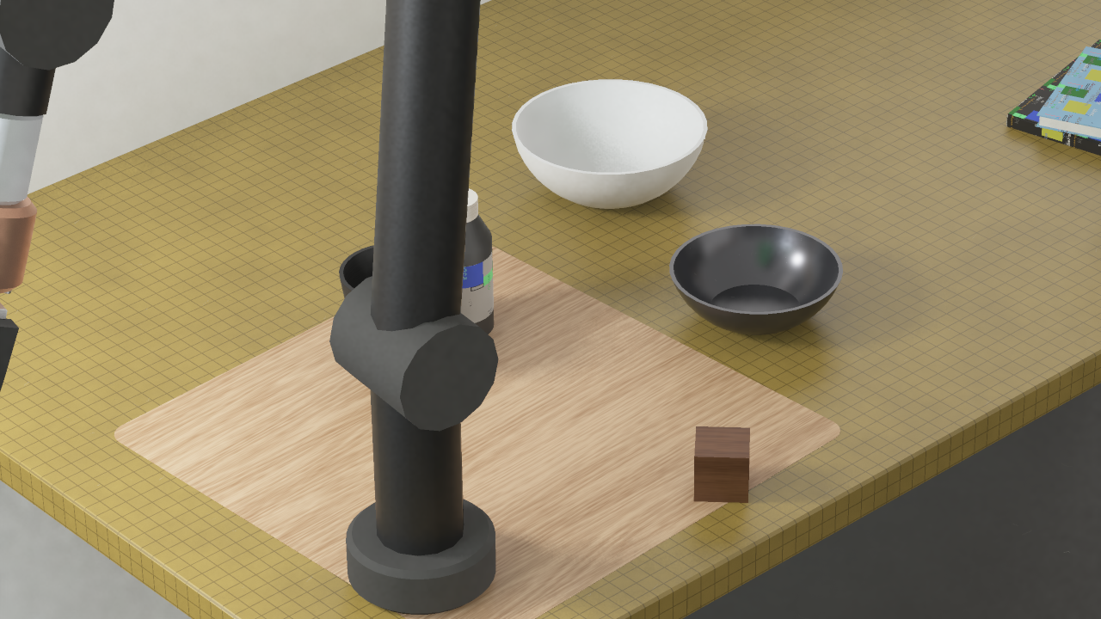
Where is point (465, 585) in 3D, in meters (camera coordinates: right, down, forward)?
(-0.054, 0.177, 2.397)

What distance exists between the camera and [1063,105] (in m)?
2.920

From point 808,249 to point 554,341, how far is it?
0.202 meters

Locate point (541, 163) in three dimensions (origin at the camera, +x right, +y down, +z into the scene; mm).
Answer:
(-7, -109, 2793)

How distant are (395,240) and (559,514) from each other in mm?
295

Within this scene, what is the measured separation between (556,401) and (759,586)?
0.961m

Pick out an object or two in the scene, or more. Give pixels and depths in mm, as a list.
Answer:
- bowl [755, 277]: 2734 mm

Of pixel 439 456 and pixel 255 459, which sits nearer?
pixel 439 456

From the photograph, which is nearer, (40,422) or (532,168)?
(40,422)

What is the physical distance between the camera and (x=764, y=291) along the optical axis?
107.24 inches

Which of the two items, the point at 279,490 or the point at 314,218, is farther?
the point at 314,218

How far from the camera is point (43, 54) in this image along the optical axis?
206.6 cm

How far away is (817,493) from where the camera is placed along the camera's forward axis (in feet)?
8.241

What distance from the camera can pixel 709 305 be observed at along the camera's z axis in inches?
104.09

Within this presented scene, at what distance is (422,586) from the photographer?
238.5 centimetres

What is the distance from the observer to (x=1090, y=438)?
373.7 cm

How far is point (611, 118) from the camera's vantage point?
2.901m

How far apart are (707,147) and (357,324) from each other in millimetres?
643
